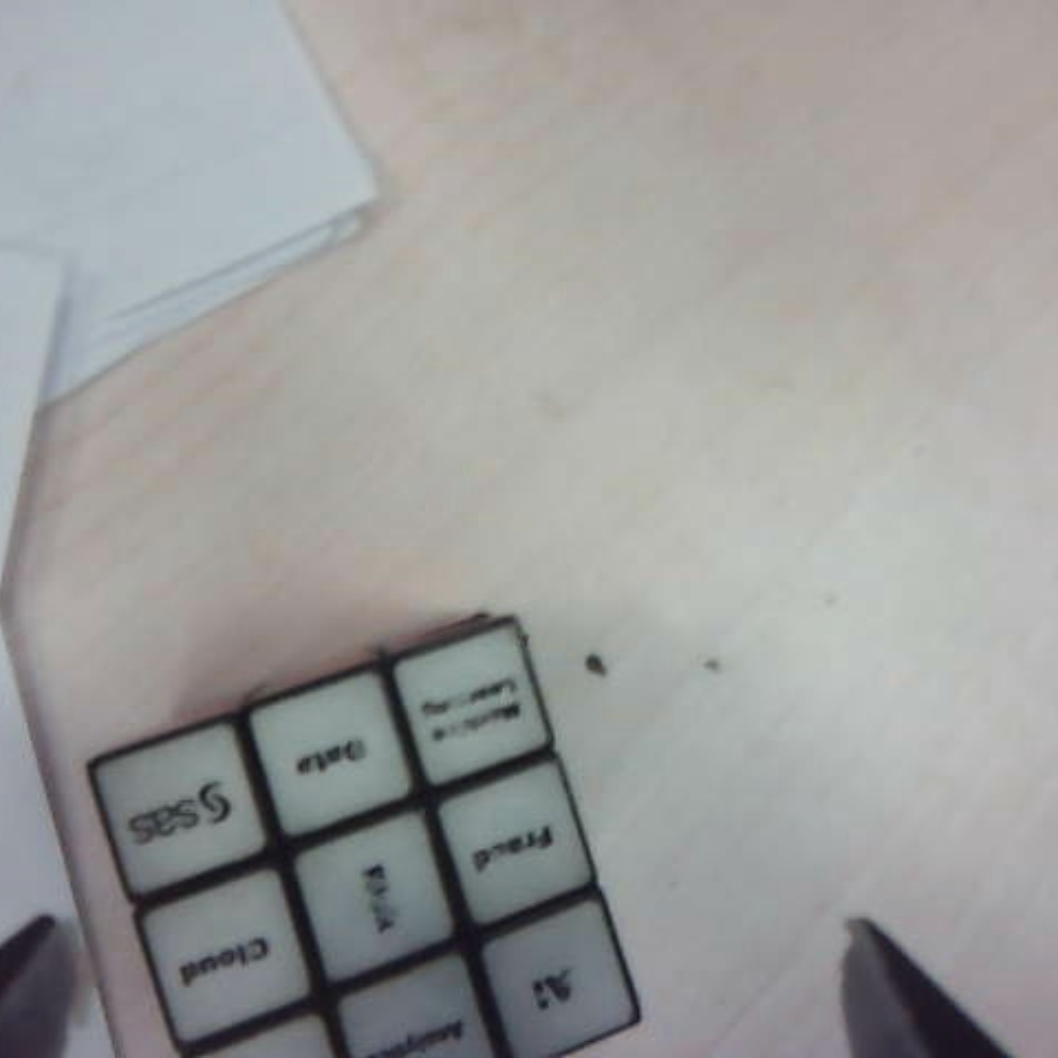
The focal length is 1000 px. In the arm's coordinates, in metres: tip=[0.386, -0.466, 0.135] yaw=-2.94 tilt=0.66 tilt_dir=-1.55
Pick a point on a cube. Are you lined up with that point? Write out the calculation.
Cube: at (441, 968)
Where the gripper would land if lowered straight down: (438, 859)
Gap right in the picture ≈ 0.001 m
Gap up in the picture ≈ -0.014 m
Picture right, in the arm's axes = (cos(yaw), sin(yaw)) = (cos(-2.94), sin(-2.94)) = (-0.980, -0.200)
Picture up, in the arm's axes = (-sin(yaw), cos(yaw)) = (0.200, -0.980)
Move = gap right × picture right + gap up × picture up = 0.001 × (-0.980, -0.200) + (-0.014) × (0.200, -0.980) = (-0.004, 0.014) m
Goal = tip + move = (0.386, -0.466) + (-0.004, 0.014) = (0.382, -0.452) m
Length of the move = √((-0.004)² + 0.014²) = 0.015 m
Lined up (within 0.02 m)? 0.015 < 0.02, so yes
